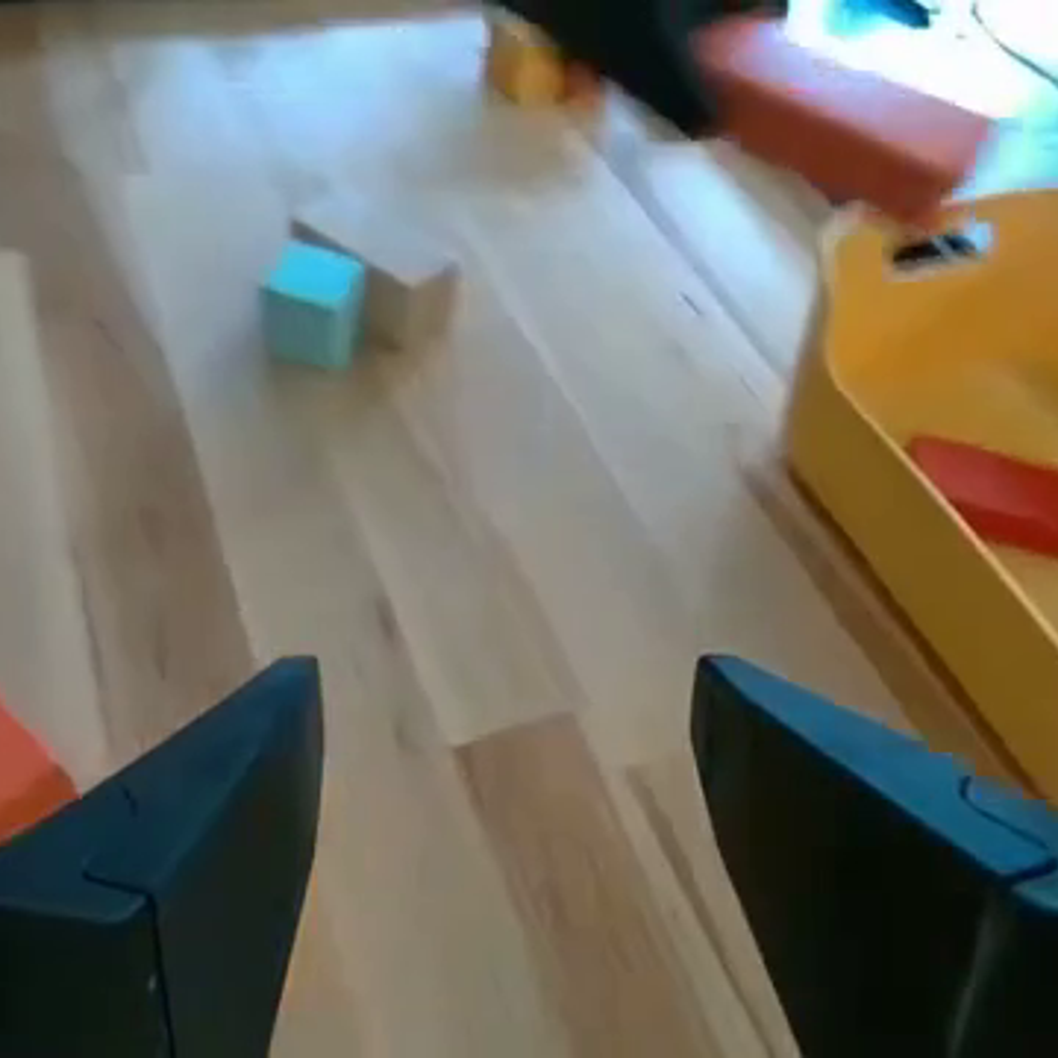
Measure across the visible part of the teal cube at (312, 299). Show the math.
True span: about 4.2 cm
Endpoints: (300, 363), (323, 248)
Span in pixels = sqrt((323 - 300)^2 + (363 - 248)^2) = 117 px
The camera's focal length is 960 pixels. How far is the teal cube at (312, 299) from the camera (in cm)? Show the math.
Depth = focal length * true span / span in pixels = 960 * 4.2 / 117 = 34.5 cm
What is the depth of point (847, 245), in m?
0.298
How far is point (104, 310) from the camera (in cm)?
35.8
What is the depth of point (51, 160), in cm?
41.6
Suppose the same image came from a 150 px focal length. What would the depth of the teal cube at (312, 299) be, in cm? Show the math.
Depth = focal length * true span / span in pixels = 150 * 4.2 / 117 = 5.4 cm
